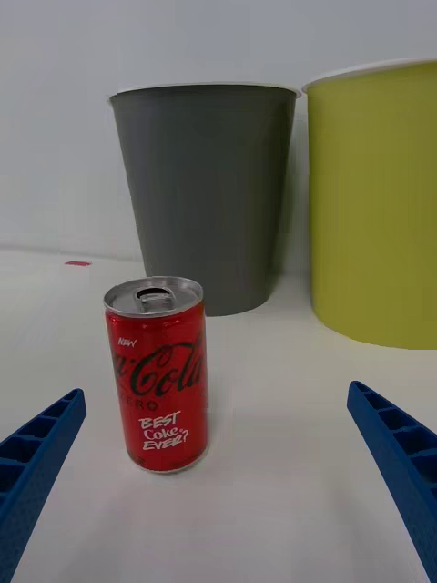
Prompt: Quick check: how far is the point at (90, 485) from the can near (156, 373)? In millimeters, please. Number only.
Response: 84

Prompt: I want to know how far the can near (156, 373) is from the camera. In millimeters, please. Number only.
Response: 176

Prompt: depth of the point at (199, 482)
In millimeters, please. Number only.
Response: 200

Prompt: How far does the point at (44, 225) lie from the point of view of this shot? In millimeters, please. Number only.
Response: 660

